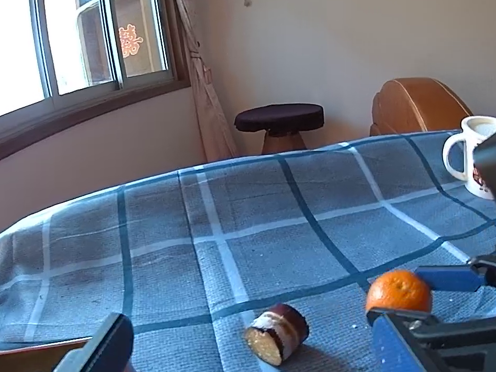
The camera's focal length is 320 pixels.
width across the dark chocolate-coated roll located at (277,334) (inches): 1.7
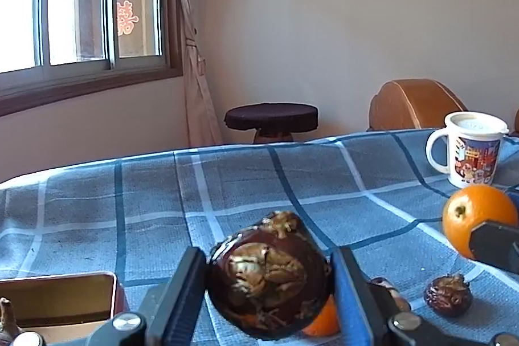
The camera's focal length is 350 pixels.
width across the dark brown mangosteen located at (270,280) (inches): 1.6
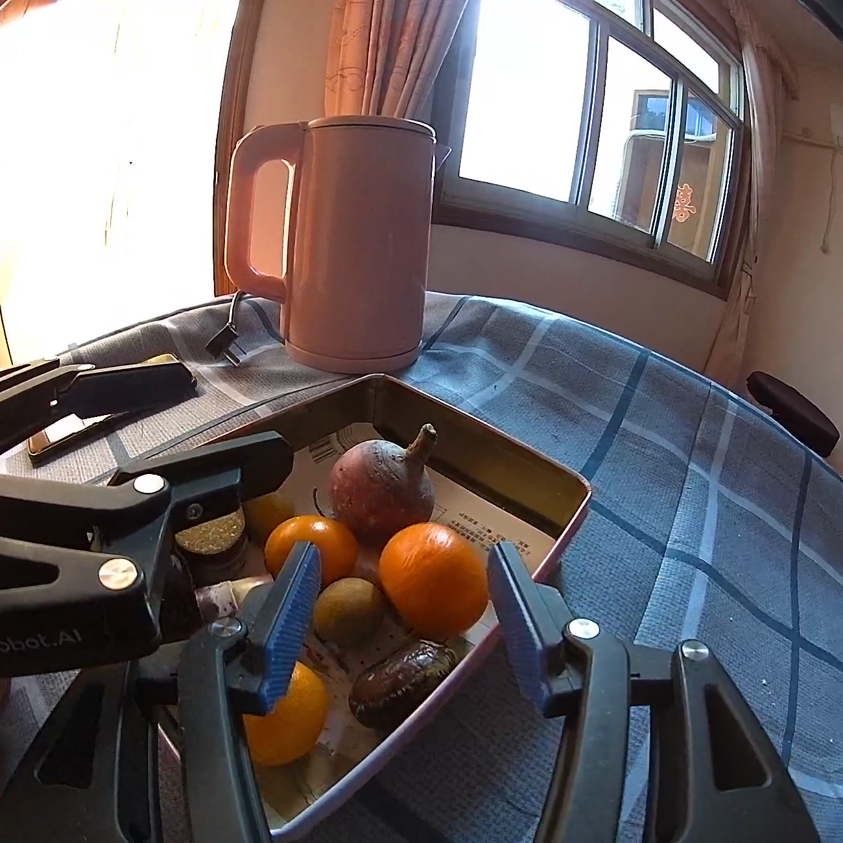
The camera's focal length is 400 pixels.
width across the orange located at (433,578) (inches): 1.5
